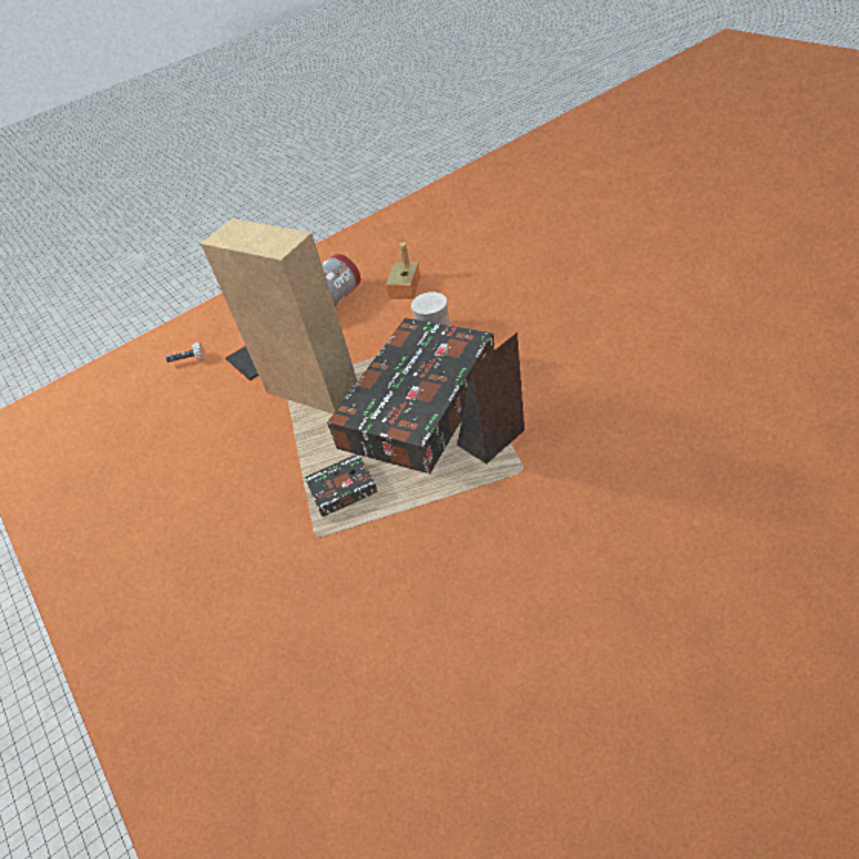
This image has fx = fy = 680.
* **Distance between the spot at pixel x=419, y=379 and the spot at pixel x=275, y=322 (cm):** 19.9
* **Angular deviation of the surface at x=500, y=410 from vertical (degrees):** 0
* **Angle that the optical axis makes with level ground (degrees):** 45
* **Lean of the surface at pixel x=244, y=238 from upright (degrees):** 90
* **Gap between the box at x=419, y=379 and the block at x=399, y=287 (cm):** 12.0
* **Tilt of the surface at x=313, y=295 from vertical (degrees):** 0
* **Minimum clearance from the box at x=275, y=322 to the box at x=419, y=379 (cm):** 3.0
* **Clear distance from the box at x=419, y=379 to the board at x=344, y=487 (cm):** 0.9
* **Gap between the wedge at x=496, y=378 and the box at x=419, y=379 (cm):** 1.1
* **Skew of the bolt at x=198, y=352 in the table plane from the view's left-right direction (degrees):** 11
